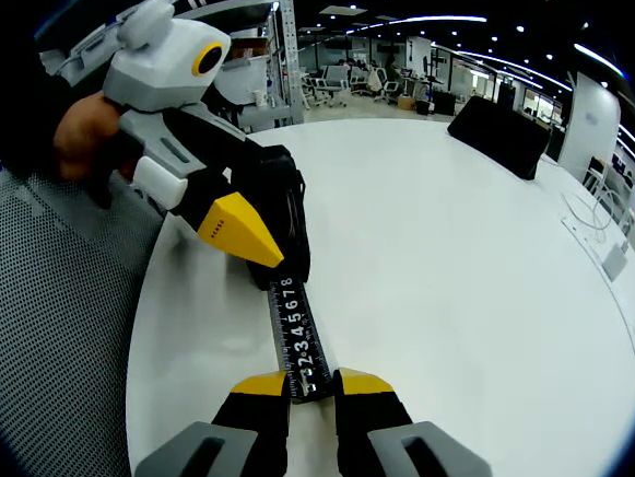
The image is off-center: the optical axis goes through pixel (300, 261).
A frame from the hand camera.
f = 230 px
Express the location of the numbered blade relative to the camera as a 3D vector in cm, with the axes being x right, y up, z backward. -> (-0.6, -3.9, -13.4)
